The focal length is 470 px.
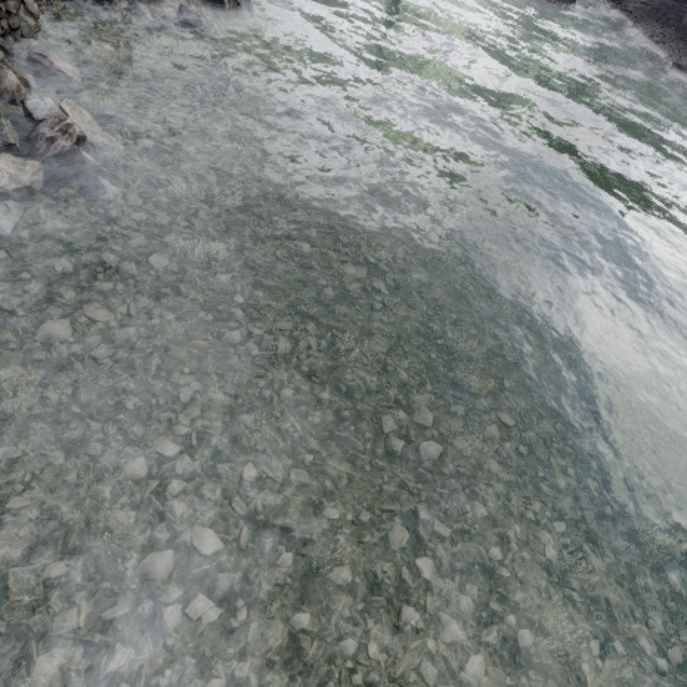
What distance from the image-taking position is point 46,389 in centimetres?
412

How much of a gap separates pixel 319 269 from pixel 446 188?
423 centimetres

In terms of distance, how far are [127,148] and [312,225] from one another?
8.86 ft

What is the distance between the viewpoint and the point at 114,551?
3.46 meters

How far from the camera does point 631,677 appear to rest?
394 centimetres

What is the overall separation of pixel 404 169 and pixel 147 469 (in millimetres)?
7376

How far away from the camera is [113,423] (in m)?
4.11

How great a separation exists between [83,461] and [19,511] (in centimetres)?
52

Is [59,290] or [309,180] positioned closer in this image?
[59,290]

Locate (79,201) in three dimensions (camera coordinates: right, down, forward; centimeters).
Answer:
(-313, -168, 573)

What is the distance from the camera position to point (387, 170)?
893 centimetres

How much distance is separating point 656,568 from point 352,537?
327cm

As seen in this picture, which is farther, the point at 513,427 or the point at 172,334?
the point at 513,427

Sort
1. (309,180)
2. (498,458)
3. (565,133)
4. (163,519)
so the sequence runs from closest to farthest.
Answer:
(163,519)
(498,458)
(309,180)
(565,133)

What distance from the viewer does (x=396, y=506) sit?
4395 millimetres

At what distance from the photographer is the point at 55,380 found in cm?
420

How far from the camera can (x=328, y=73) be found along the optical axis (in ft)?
37.2

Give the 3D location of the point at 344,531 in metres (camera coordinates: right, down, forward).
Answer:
(0.02, 1.63, 4.09)

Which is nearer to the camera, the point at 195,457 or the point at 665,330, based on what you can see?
the point at 195,457

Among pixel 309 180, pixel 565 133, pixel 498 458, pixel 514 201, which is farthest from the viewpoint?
pixel 565 133

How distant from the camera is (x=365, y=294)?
630 centimetres

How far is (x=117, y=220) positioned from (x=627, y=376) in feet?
23.4

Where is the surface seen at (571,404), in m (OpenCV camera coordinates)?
(2.96, 0.79, 6.04)
